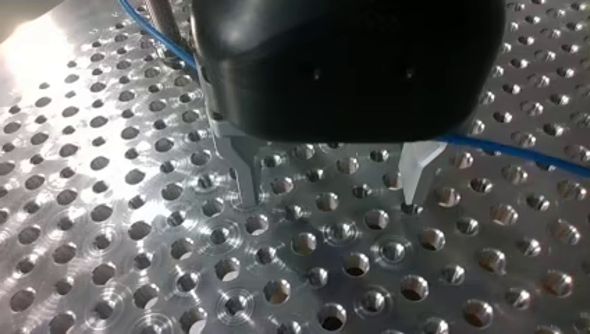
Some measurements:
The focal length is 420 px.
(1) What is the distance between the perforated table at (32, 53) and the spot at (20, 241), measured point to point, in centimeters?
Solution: It's about 13.7 centimeters.
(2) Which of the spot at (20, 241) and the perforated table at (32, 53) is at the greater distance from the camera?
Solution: The perforated table at (32, 53).
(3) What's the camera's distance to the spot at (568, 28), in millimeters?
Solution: Looks like 217 millimeters.
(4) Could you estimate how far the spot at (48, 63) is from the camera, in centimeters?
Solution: Around 24.1 centimeters.
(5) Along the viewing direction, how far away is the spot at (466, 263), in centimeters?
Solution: Roughly 14.3 centimeters from the viewpoint.
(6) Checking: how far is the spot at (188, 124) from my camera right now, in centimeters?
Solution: Close to 19.9 centimeters.
